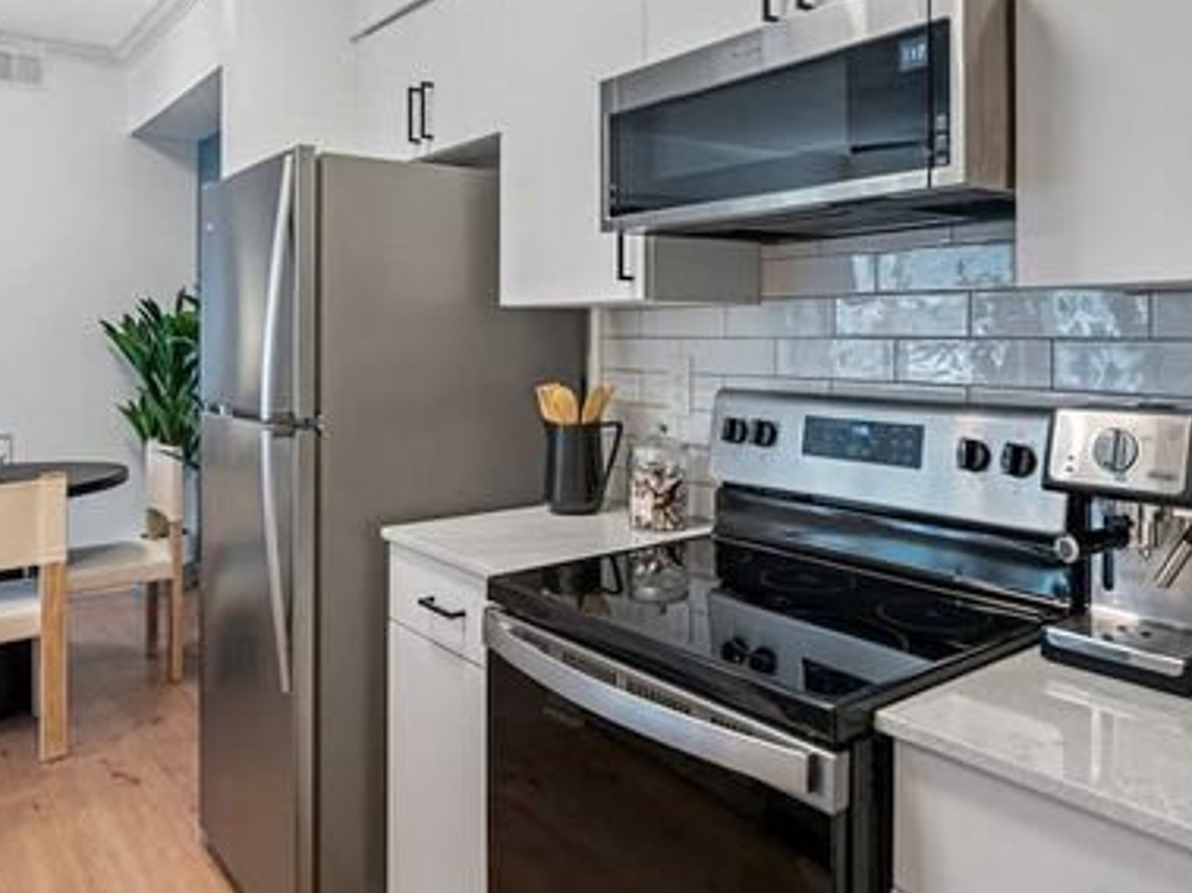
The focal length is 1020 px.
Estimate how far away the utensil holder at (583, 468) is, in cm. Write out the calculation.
Edge pixels: (584, 422), (583, 515)
Real span: about 19.9 cm
Span in pixels = sqrt((584 - 583)^2 + (515 - 422)^2) = 93 px
Depth = focal length * real span / span in pixels = 1020 * 19.9 / 93 = 218.3 cm
